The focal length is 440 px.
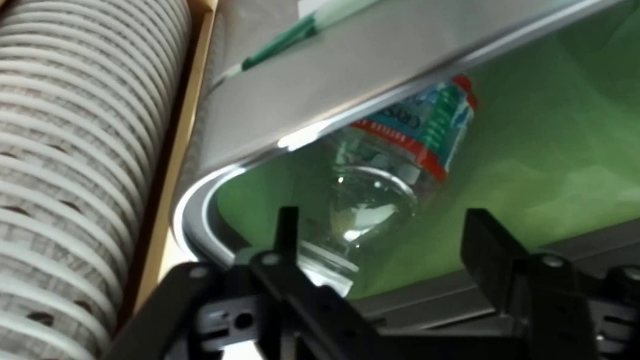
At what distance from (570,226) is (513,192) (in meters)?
0.024

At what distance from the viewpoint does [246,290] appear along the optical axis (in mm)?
116

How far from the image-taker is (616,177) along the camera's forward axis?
170 millimetres

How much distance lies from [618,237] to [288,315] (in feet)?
0.429

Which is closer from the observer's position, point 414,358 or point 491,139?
point 414,358

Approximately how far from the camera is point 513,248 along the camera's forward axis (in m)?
0.135

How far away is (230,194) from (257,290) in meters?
0.049

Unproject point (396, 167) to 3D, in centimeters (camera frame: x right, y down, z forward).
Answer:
(2.8, -0.5, 16.6)

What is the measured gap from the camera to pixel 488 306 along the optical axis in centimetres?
17.0

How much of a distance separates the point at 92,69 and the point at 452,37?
0.458 ft

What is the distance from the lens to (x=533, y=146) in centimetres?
19.1

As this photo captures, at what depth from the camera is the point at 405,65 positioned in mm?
110

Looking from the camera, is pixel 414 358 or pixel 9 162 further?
pixel 9 162

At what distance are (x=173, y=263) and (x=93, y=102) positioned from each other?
0.230 feet

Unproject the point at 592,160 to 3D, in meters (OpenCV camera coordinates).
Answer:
(0.105, -0.008, 0.177)

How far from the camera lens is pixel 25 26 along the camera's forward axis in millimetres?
176

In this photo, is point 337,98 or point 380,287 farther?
point 380,287

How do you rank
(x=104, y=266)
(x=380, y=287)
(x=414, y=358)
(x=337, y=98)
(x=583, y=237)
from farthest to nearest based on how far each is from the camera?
(x=380, y=287) → (x=583, y=237) → (x=104, y=266) → (x=337, y=98) → (x=414, y=358)

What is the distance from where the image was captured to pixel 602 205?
6.64 inches

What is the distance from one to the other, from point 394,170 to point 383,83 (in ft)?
0.199

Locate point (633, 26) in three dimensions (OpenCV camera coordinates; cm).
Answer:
(13.8, -6.7, 20.4)

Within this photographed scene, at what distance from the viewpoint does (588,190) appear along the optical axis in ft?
0.566

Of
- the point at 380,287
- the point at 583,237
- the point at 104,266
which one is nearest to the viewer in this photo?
the point at 104,266
